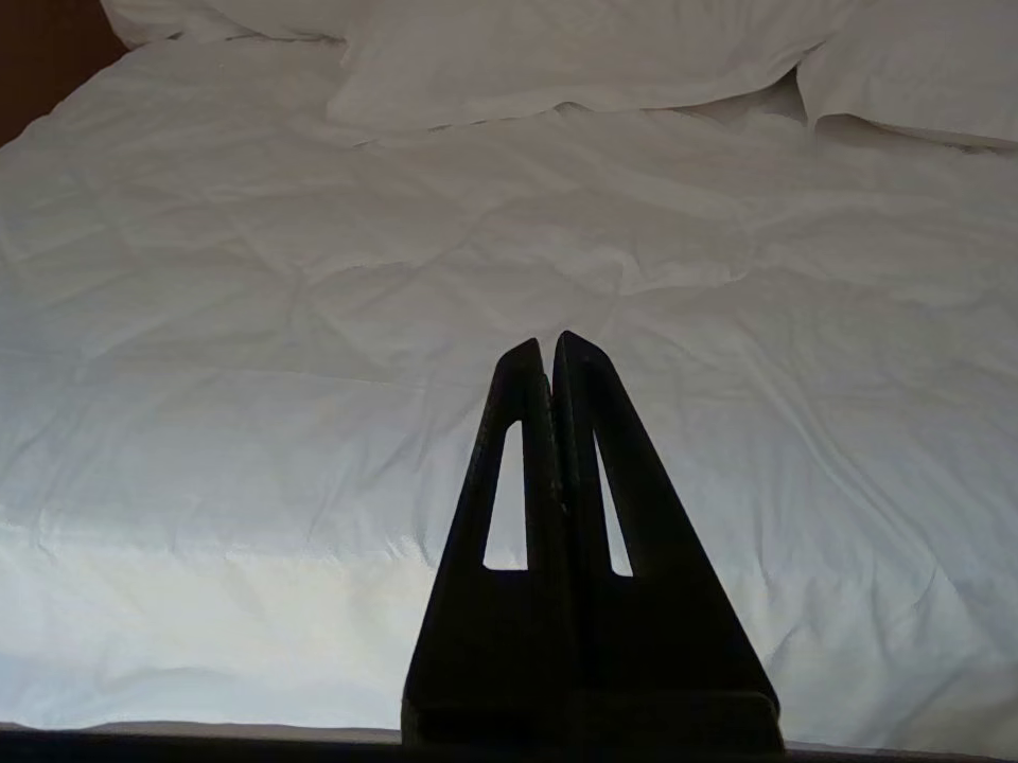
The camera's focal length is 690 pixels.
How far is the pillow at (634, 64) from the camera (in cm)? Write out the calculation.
Actual span ≈ 59.6 cm
Endpoints: (344, 64), (795, 64)
Apparent span = 795 − 344 = 451 px
Depth = focal length × actual span / apparent span = 690 × 59.6 / 451 = 91.2 cm
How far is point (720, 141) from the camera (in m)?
0.854
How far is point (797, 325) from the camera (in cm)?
60.2
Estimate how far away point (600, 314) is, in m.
0.621
